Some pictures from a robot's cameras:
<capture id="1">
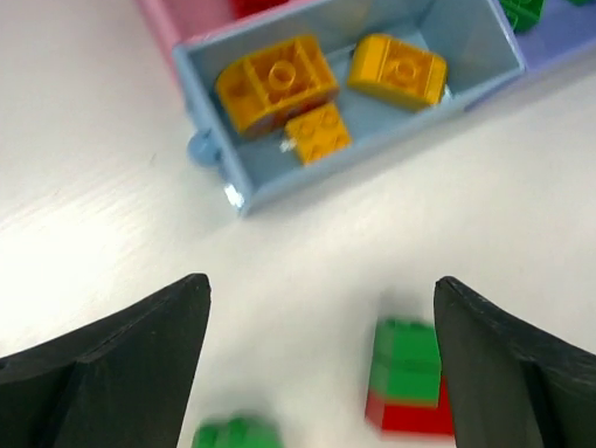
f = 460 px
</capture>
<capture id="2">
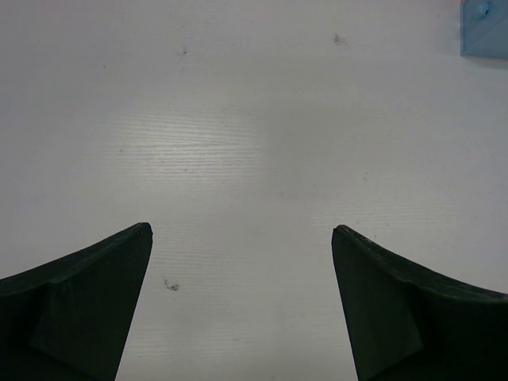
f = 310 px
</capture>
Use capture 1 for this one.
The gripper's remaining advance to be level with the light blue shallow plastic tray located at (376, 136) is 9.2 cm.
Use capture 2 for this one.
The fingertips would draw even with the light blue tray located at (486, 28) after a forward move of 29.6 cm.
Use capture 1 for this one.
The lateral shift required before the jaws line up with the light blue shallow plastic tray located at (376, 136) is 2.4 cm right.
